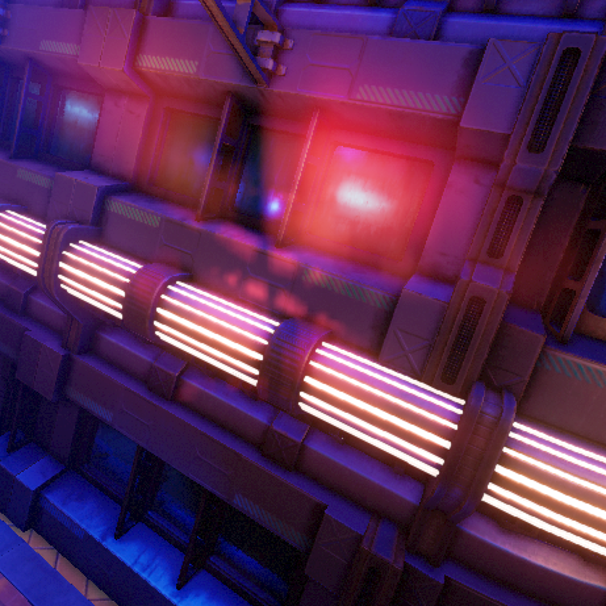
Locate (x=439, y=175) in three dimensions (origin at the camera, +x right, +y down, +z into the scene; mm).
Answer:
(1410, -1349, 4460)

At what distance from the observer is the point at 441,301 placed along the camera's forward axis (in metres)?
3.93

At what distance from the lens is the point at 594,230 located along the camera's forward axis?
3.96 metres

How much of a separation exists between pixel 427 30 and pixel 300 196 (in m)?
2.06

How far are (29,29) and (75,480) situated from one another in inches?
277

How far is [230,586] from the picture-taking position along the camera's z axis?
5.85 meters

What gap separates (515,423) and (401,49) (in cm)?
350

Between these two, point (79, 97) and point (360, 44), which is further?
point (79, 97)

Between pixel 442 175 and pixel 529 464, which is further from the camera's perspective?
pixel 442 175

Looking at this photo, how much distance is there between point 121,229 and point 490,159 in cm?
443

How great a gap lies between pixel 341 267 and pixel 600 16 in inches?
125

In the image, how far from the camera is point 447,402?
3721 mm

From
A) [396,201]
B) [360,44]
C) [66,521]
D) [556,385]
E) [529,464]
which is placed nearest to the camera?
[529,464]

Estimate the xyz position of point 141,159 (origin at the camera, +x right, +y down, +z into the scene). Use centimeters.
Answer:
(-237, -210, 583)

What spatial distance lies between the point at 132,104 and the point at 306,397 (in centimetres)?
478

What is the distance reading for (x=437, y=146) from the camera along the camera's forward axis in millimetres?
4418

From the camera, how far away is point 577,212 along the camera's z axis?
156 inches

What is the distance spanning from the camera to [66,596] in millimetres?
5757

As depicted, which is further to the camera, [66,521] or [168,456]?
[66,521]

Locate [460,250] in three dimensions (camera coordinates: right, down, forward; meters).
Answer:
(1.56, -0.54, 4.34)

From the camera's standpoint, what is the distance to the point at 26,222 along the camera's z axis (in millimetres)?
5497

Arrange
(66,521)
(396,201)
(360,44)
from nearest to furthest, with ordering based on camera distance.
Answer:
(360,44) → (396,201) → (66,521)

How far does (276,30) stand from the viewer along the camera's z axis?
425cm
